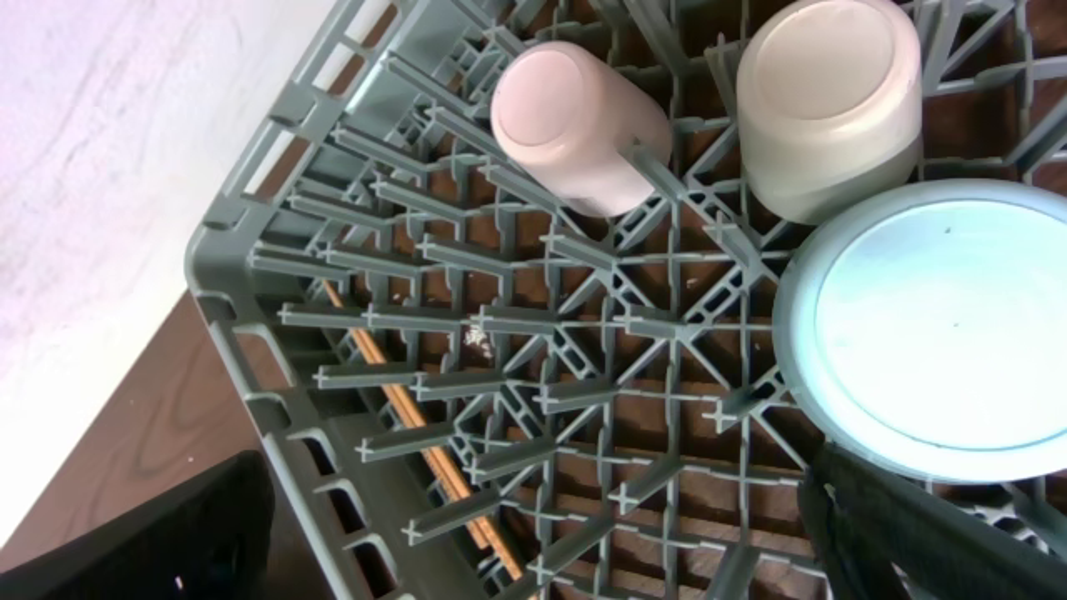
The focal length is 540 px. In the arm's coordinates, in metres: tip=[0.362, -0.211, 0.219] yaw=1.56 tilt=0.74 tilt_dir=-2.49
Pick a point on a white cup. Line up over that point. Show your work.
White cup: pixel (572, 110)
Where the gripper would land: (725, 415)
Gap right in the image ≈ -0.044 m
Gap up in the image ≈ 0.134 m
Image right, in the arm's axes = (cos(yaw), sin(yaw)) = (cos(1.56), sin(1.56)) = (0.011, 1.000)
Image up, in the arm's axes = (-sin(yaw), cos(yaw)) = (-1.000, 0.011)
Move = gap right × image right + gap up × image up = -0.044 × (0.011, 1.000) + 0.134 × (-1.000, 0.011) = (-0.134, -0.043) m
Goal = tip + move = (0.362, -0.211) + (-0.134, -0.043) = (0.228, -0.254) m
Distance to move = √((-0.134)² + (-0.043)²) = 0.141 m
Already lined up (within 0.02 m)? 0.141 ≥ 0.02, so no
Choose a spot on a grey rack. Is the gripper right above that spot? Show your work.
Grey rack: pixel (642, 357)
Where the gripper would land: (725, 415)
Gap right in the image ≈ -0.046 m
Gap up in the image ≈ 0.029 m
Image right, in the arm's axes = (cos(yaw), sin(yaw)) = (cos(1.56), sin(1.56)) = (0.011, 1.000)
Image up, in the arm's axes = (-sin(yaw), cos(yaw)) = (-1.000, 0.011)
Move = gap right × image right + gap up × image up = -0.046 × (0.011, 1.000) + 0.029 × (-1.000, 0.011) = (-0.030, -0.046) m
Goal = tip + move = (0.362, -0.211) + (-0.030, -0.046) = (0.332, -0.257) m
Distance to move = √((-0.030)² + (-0.046)²) = 0.055 m
Lined up (within 0.02 m)? 0.055 ≥ 0.02, so no
